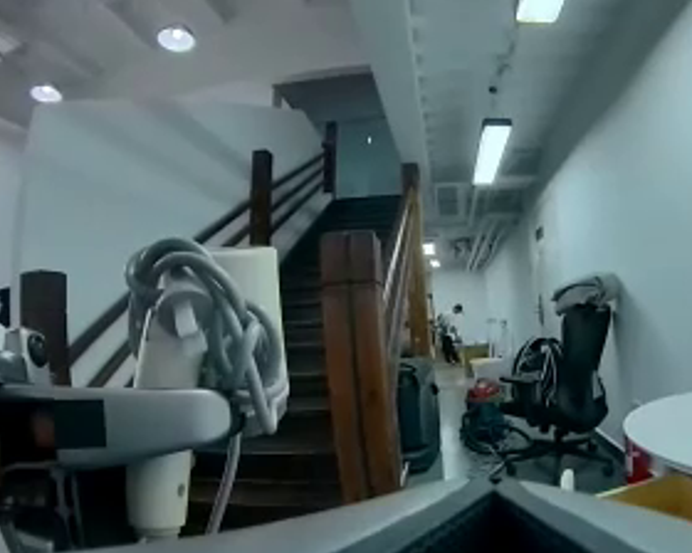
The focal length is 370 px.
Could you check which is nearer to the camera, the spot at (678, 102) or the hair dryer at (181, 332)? the hair dryer at (181, 332)
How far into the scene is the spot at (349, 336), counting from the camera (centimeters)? ~105.3cm
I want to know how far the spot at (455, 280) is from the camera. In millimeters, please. ~5321mm
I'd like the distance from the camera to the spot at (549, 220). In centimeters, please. ~294.9cm
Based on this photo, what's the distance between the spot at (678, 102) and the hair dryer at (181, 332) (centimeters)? ~170.2cm
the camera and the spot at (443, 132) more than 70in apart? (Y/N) Y
